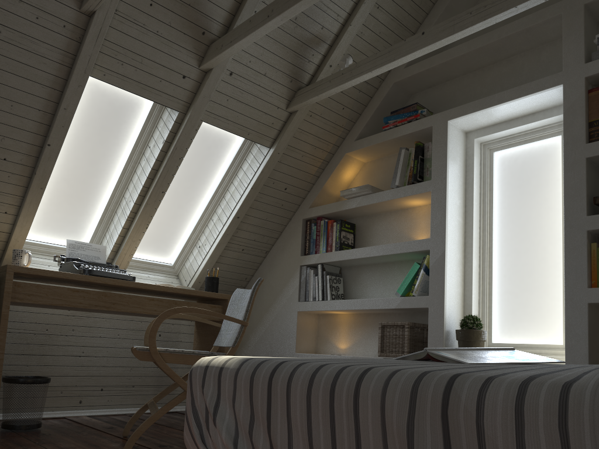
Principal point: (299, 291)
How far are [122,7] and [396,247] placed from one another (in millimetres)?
1828

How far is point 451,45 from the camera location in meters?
3.13

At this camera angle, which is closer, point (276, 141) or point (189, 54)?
point (189, 54)

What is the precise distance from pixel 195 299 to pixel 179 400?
1.35 meters

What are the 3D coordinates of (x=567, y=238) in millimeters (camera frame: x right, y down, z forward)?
(1206, -240, 2319)

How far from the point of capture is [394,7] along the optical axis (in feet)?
9.49

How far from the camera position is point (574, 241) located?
90.3 inches

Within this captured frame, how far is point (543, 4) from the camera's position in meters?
2.74

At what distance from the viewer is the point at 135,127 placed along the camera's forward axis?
9.74 feet

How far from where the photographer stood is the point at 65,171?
9.71 ft

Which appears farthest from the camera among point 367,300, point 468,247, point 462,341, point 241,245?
point 241,245

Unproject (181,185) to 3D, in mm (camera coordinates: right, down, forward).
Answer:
(-780, -696, 3385)

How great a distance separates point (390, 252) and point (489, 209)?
2.00 feet

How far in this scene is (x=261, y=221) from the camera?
3.59 meters

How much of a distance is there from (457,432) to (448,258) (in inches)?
90.8

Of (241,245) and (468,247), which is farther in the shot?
(241,245)

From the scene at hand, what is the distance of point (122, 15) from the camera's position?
2306 mm

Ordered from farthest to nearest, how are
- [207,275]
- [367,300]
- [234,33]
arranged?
[207,275] > [367,300] > [234,33]

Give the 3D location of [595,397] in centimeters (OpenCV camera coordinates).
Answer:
(29, 10, 51)

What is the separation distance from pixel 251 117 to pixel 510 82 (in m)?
1.45

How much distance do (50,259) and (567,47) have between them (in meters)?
3.05

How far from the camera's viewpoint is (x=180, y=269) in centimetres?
378

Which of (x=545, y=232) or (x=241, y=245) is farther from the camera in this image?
(x=241, y=245)
